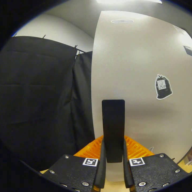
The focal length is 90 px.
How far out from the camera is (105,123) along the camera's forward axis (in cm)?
12.6

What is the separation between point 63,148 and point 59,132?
25.5 cm

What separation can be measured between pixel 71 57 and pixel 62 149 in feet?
4.977

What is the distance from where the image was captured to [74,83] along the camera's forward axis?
120.1 cm

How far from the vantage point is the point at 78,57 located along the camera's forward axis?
1304 mm

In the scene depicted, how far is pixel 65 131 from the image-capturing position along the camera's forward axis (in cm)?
100.3

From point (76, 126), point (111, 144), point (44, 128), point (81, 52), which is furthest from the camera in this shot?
point (81, 52)

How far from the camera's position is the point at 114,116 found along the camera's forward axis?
0.124 meters

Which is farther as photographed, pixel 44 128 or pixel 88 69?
pixel 88 69

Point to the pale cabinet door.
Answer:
[145,80]

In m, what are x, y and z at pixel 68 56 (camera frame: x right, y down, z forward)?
(-0.465, -0.695, 1.189)

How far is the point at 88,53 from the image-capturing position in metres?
1.257

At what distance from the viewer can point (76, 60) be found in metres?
1.293

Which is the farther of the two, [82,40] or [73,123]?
[82,40]

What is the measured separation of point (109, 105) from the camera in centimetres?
12.5

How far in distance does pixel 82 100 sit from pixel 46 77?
576 millimetres

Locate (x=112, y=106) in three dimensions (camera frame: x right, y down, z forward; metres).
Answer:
(0.024, 0.018, 0.124)

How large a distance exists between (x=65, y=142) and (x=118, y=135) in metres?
1.119
